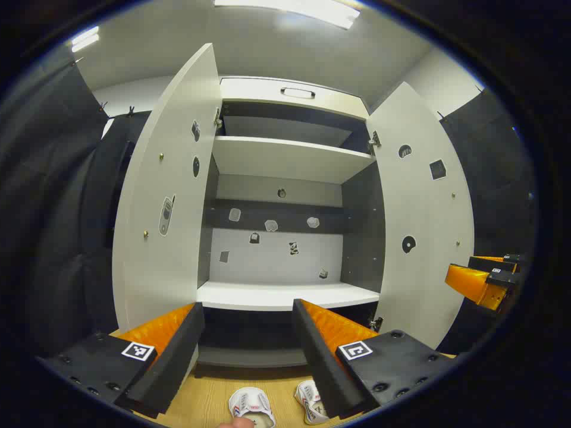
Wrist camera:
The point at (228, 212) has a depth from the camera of 24.7 inches.
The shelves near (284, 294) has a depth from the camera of 18.6 inches.
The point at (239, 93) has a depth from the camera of 19.1 inches.
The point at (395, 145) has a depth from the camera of 16.0 inches.
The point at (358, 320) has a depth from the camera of 19.4 inches.
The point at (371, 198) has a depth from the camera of 21.2 inches.
